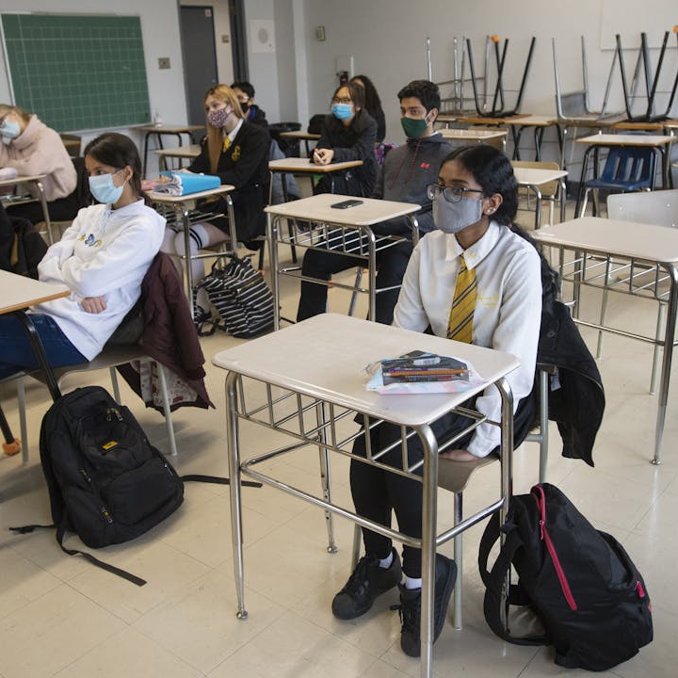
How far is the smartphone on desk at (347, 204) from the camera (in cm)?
327.0
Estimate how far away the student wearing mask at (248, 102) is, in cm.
627.0
